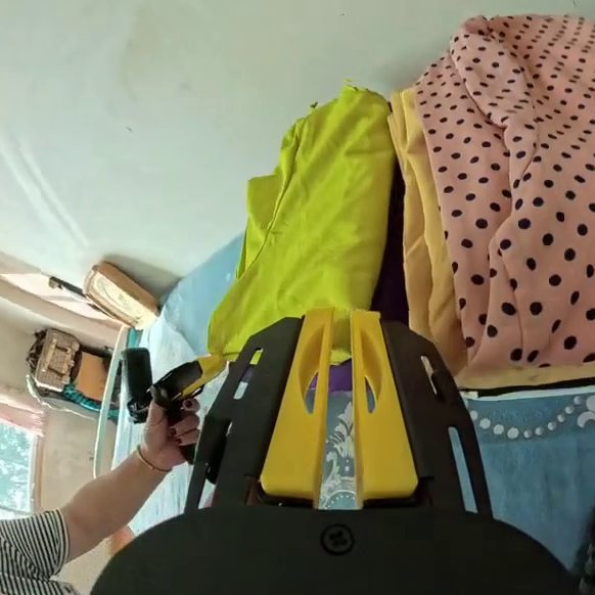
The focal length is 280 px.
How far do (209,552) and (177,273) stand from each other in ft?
4.418

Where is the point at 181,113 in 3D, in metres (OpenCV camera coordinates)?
(-0.305, -0.461, 0.619)

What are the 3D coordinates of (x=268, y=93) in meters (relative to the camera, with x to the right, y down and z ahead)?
(-0.080, -0.464, 0.566)

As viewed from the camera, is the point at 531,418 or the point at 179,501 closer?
the point at 531,418

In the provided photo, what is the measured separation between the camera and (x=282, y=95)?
56.7cm

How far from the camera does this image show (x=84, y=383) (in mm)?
2708

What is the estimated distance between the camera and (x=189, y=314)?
42.89 inches

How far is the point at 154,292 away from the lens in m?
1.430

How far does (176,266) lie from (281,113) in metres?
0.824

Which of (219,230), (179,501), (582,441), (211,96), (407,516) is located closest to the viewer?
(407,516)

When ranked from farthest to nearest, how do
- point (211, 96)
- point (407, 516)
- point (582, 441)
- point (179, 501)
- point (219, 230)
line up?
point (219, 230) > point (179, 501) > point (211, 96) > point (582, 441) > point (407, 516)

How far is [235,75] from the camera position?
52.8cm

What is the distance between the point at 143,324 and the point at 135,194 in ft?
3.043

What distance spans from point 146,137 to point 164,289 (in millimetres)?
878

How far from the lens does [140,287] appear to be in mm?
1365

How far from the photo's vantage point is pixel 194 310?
3.458 feet

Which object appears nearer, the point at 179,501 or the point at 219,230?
the point at 179,501

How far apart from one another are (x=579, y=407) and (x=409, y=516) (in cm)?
33.6

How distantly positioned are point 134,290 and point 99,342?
6.698 feet

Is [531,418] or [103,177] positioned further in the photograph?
[103,177]

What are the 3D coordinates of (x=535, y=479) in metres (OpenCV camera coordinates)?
(0.258, 0.202, 0.202)

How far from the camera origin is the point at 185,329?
106.5 centimetres

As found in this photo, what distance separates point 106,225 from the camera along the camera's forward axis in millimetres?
1001
